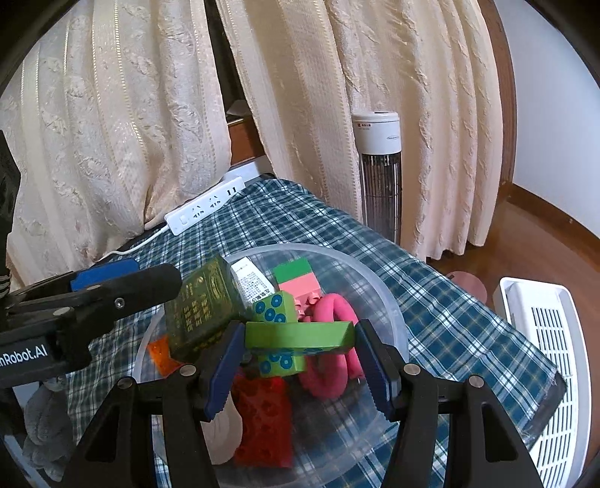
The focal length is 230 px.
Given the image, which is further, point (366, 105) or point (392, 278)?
point (366, 105)

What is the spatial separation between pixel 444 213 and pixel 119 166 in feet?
3.95

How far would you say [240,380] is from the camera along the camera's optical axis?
14.4 cm

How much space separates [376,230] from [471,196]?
681mm

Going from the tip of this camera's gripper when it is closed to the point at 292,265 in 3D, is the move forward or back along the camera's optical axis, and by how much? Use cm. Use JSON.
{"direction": "forward", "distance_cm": 7.5}

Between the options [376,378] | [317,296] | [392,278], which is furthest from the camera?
[392,278]

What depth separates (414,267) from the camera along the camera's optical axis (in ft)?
0.70

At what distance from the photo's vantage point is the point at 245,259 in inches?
9.16

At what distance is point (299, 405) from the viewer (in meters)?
0.14

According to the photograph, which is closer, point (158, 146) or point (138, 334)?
point (138, 334)

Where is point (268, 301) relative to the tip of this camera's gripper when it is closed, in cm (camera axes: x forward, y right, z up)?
(3.9, -2.5, 0.9)

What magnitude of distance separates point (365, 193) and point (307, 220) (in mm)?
303

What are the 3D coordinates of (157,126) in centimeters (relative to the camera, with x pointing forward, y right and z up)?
(37.2, -32.1, 30.5)

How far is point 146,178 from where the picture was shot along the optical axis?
0.40 meters

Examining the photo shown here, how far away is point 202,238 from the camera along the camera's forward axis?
1.223 ft

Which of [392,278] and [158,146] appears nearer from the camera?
[392,278]

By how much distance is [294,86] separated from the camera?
1.275 ft

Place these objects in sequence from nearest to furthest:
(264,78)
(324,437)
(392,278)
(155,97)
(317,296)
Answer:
(324,437)
(317,296)
(392,278)
(155,97)
(264,78)

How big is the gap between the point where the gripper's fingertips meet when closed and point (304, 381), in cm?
4.6

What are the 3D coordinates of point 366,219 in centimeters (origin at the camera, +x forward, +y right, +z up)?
(60.6, 17.9, 11.9)

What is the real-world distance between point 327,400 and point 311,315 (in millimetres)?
67

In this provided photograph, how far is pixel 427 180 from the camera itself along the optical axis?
26.17 inches

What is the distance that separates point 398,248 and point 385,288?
0.10m

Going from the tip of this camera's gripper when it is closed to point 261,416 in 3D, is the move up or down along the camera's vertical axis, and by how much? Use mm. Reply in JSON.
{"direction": "down", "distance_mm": 58}

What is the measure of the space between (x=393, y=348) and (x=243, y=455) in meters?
0.11

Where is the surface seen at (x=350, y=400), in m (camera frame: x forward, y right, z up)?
(0.136, 0.034, -0.094)

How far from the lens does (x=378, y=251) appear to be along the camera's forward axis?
242mm
